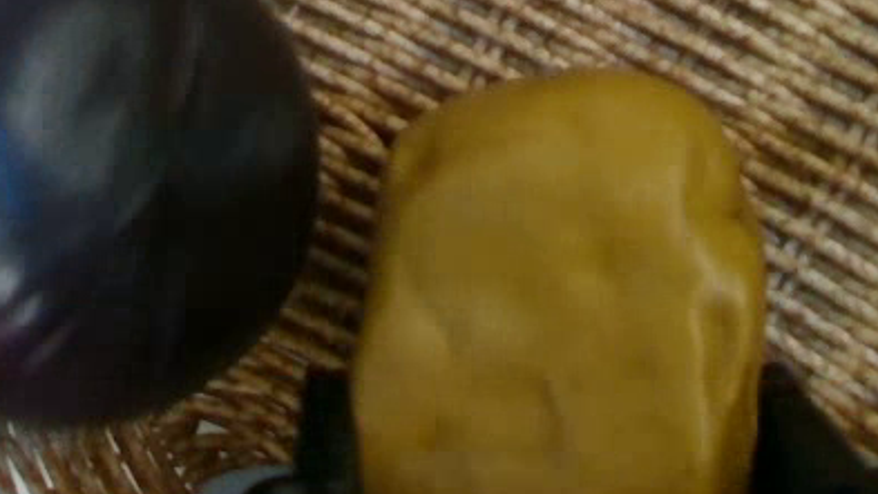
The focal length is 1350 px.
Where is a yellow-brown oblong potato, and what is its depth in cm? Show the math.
Pixel: (564, 347)
Edge pixels: (358, 358), (760, 358)
Apparent size = 760 − 358 = 402 px
True size ≈ 4.9 cm
Depth = focal length × true size ÷ apparent size = 1350 × 4.9 ÷ 402 = 16.5 cm
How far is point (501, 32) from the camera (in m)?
0.227
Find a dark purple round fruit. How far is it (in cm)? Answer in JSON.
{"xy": [36, 121], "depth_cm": 16.8}
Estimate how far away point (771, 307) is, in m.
0.215
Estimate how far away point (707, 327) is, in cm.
16.2
